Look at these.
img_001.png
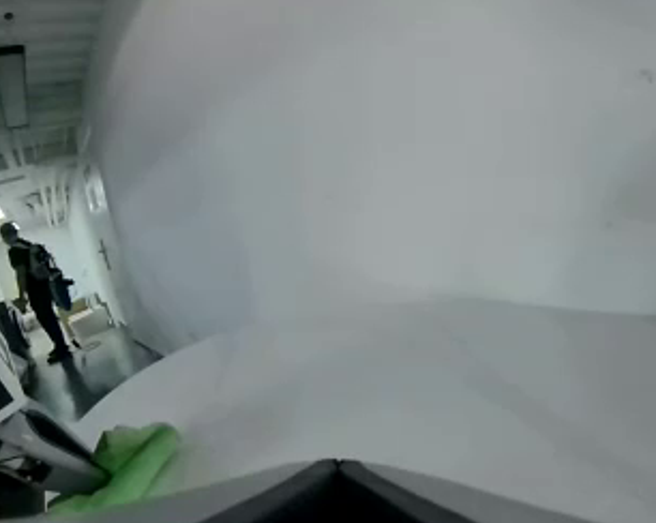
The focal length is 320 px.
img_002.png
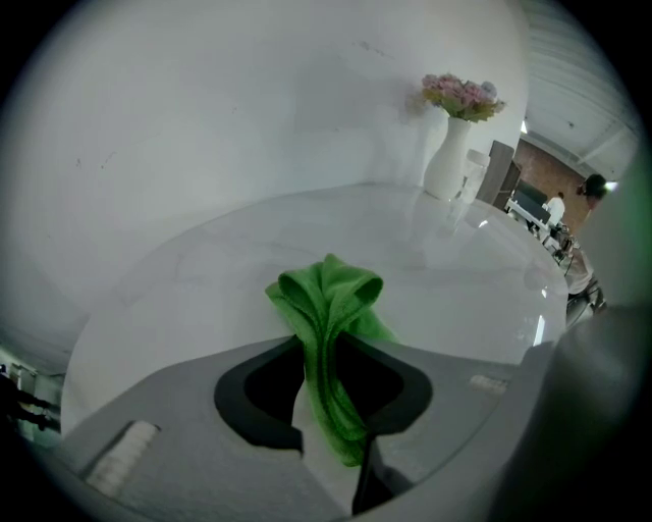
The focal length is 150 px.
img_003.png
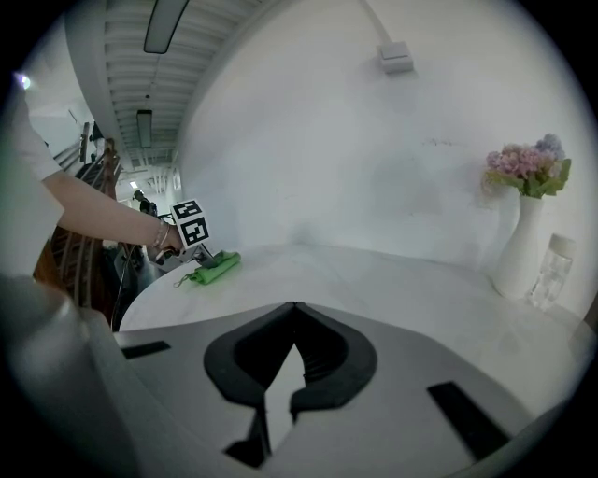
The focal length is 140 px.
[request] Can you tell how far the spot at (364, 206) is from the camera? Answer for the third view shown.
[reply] 0.394 m
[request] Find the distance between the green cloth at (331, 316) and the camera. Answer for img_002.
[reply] 0.100 m
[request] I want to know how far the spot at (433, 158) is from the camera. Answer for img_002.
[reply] 0.295 m
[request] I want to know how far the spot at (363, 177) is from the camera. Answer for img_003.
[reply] 0.373 m
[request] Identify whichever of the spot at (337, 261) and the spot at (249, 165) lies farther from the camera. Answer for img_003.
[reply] the spot at (249, 165)
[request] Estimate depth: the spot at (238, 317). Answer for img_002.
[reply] 0.129 m
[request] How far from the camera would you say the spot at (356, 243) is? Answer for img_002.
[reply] 0.202 m
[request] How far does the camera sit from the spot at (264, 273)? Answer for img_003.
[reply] 0.358 m
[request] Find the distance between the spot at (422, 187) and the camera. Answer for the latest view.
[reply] 0.280 m
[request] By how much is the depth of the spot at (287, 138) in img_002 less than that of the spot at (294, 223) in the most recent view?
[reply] 0.355 m
